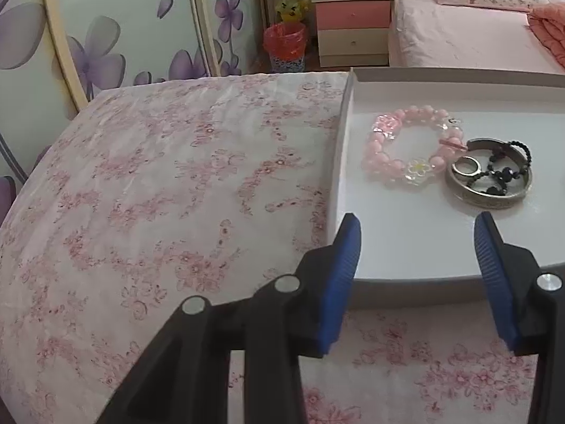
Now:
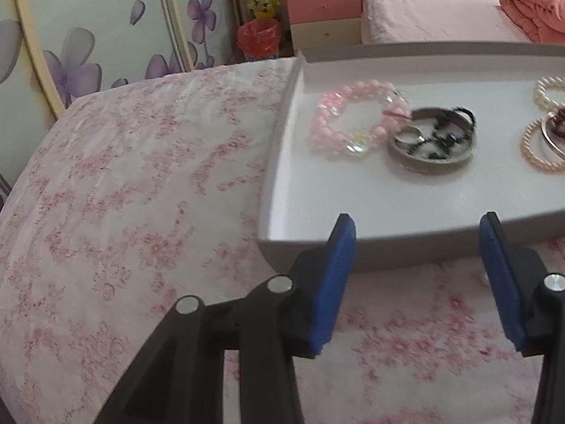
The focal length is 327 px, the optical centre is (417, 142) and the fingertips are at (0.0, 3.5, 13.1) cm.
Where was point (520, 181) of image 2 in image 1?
out of view
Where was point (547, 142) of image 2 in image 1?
out of view
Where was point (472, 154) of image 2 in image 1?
[528, 190]
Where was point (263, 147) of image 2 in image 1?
[314, 168]
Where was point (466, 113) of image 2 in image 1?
[521, 147]
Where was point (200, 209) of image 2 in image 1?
[246, 230]
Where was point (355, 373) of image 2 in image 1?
[418, 406]
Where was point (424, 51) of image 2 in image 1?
[474, 78]
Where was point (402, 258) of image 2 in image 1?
[469, 294]
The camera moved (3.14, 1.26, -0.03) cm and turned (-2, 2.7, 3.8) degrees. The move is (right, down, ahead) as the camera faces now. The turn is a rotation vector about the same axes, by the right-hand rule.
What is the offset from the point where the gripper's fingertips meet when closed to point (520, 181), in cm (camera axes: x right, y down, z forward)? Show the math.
In image 1: out of view, so can't triangulate
Depth ≈ 21.7 cm
Right of the camera ≈ 7.1 cm
Down from the camera ≈ 2.7 cm
Offset = (right, down, depth) - fingertips = (7.1, 2.7, 21.7) - (0.0, 3.5, 13.1) = (7.1, -0.8, 8.6) cm
Between the fingers? no
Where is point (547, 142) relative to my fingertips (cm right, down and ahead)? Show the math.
In image 1: out of view, so can't triangulate
Depth ≈ 23.9 cm
Right of the camera ≈ 10.0 cm
Down from the camera ≈ 0.0 cm
Offset = (right, down, depth) - fingertips = (10.0, 0.0, 23.9) - (0.0, 3.5, 13.1) = (10.0, -3.5, 10.8) cm
Between the fingers? no
